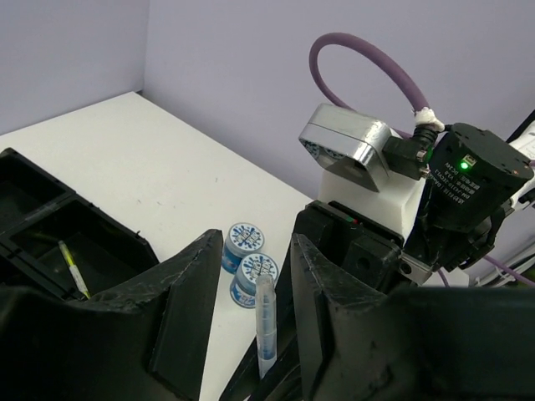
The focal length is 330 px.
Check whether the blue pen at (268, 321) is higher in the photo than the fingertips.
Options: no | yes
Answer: no
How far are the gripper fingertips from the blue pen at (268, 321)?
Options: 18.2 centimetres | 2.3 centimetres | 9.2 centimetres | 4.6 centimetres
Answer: 4.6 centimetres
